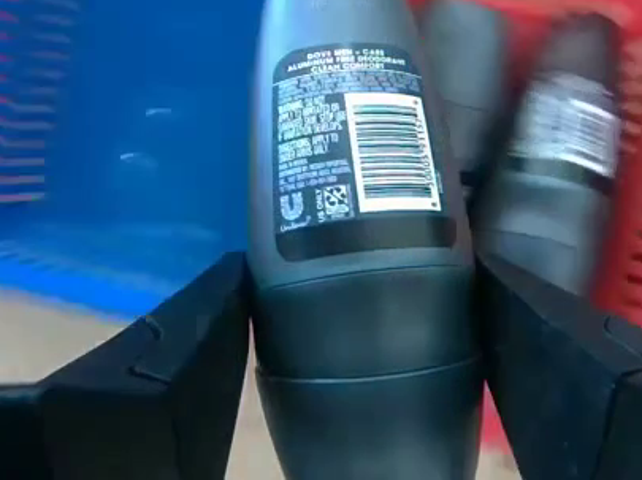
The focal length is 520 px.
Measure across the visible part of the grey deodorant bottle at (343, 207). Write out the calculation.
True size: about 3.8 cm
Edge pixels: (251, 214), (461, 200)
Size in pixels = sqrt((461 - 251)^2 + (214 - 200)^2) = 210 px
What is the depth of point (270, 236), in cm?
8.9
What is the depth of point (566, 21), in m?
0.17
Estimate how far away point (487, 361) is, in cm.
9.4
